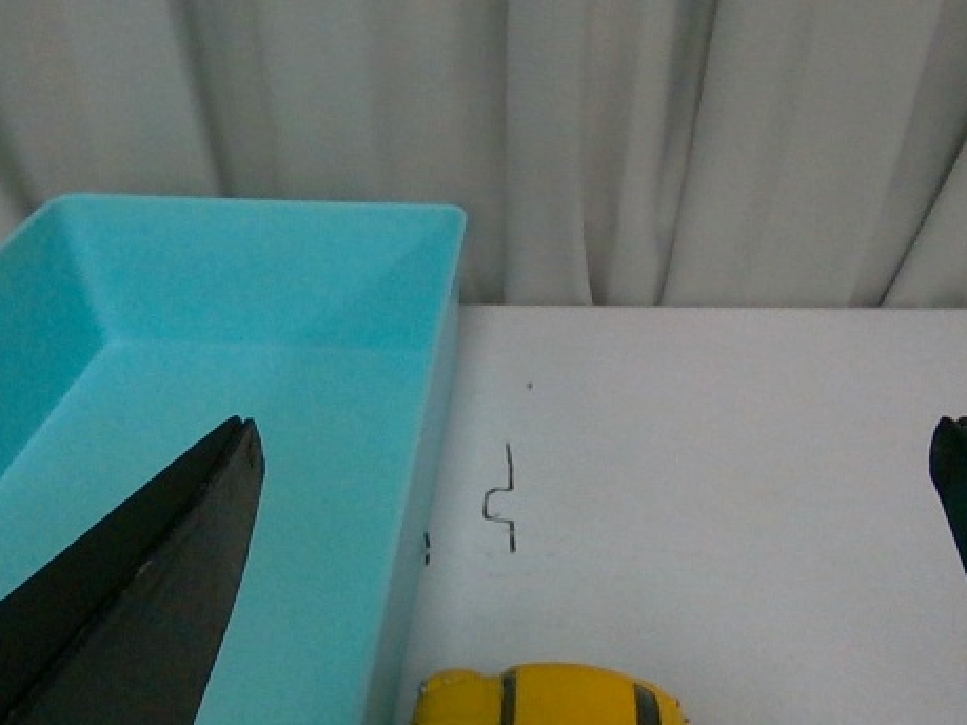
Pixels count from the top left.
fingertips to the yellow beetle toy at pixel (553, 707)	25.0 centimeters.
